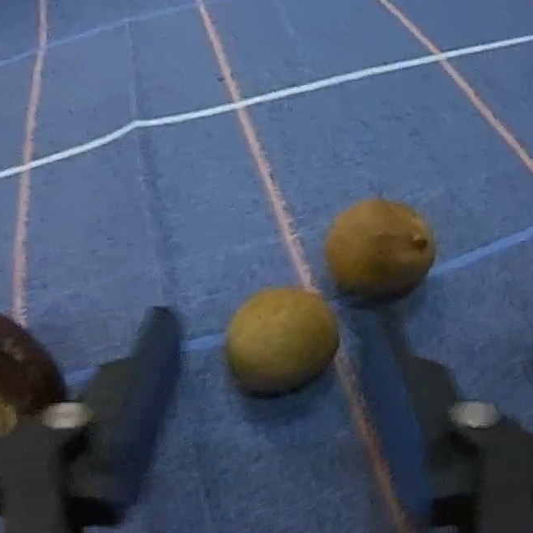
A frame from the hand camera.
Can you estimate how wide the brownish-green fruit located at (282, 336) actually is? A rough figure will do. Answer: around 1 in
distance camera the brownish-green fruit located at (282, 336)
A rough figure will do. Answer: around 4 in
